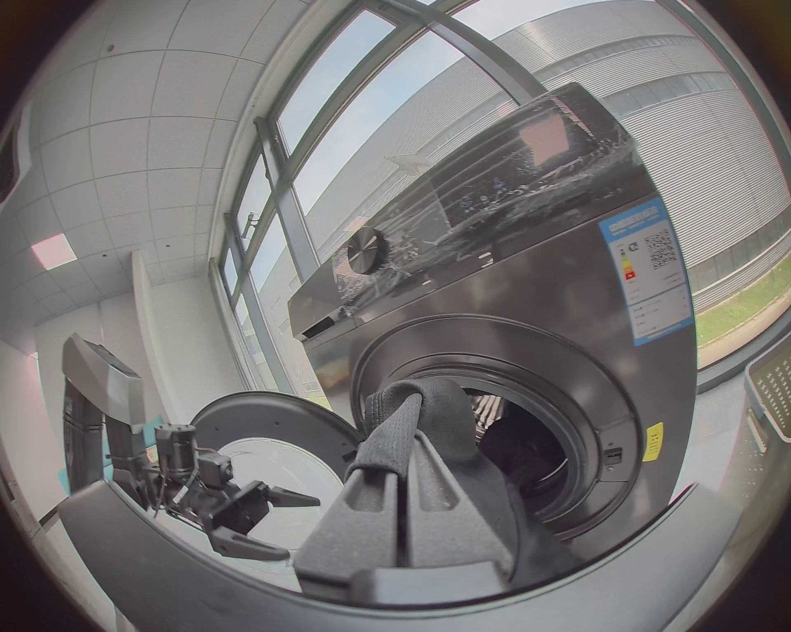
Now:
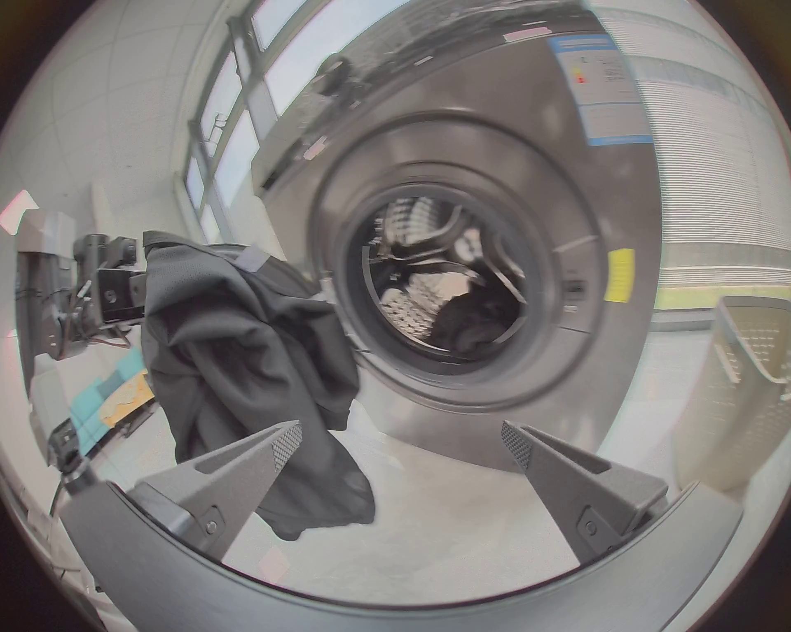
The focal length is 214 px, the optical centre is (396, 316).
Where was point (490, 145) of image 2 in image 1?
[540, 347]
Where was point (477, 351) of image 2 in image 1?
[524, 490]
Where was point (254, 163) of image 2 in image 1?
[294, 307]
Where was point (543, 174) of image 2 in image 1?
[590, 372]
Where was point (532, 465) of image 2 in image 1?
on the gripper
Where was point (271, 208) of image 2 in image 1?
[313, 355]
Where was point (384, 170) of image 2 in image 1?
[431, 355]
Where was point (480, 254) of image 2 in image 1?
hidden
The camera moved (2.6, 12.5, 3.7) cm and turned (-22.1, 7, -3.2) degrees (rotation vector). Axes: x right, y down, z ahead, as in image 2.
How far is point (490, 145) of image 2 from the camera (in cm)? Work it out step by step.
Same point in image 1: (540, 347)
Lens distortion: too large to triangulate
Depth ≈ 15.8 cm
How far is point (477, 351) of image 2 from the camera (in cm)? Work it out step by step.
Same point in image 1: (524, 490)
Lens distortion: too large to triangulate
Depth ≈ 35.6 cm
